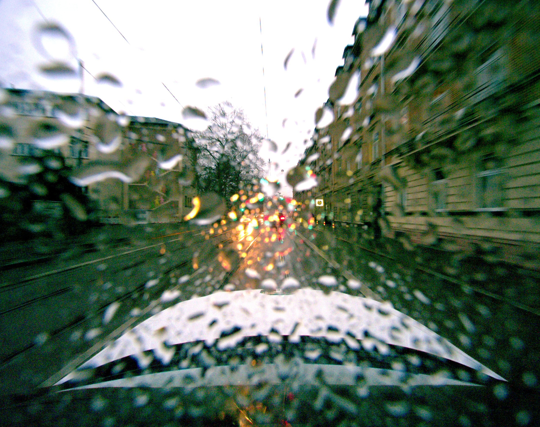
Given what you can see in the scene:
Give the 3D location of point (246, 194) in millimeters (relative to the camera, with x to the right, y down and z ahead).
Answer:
(-8814, -5685, 65035)

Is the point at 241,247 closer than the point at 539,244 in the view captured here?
No

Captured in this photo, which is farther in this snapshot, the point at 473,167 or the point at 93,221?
the point at 93,221

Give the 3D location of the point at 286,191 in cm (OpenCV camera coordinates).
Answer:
(291, -468, 4517)

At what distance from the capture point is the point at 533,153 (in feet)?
17.7

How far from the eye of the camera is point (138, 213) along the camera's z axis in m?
24.7

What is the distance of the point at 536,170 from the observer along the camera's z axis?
535cm

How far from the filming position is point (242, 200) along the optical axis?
65.0 m

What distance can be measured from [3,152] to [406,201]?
36744mm

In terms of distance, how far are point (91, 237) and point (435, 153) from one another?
99.7ft

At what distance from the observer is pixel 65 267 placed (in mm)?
5781

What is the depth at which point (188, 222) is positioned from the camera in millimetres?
32629

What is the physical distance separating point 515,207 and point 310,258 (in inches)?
238

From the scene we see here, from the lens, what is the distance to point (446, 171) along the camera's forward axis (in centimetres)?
811

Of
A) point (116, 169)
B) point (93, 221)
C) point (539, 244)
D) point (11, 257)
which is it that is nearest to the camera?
point (539, 244)

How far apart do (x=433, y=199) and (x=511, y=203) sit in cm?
326

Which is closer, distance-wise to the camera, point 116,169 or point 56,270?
point 56,270

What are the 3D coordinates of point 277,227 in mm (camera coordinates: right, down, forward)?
(415, 1667, 23108)

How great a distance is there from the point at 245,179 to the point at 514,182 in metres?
32.7

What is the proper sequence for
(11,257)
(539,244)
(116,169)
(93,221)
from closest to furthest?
(539,244) < (11,257) < (93,221) < (116,169)

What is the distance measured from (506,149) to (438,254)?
3675mm

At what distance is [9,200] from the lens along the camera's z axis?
13.7m

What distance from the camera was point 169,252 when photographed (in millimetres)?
7872
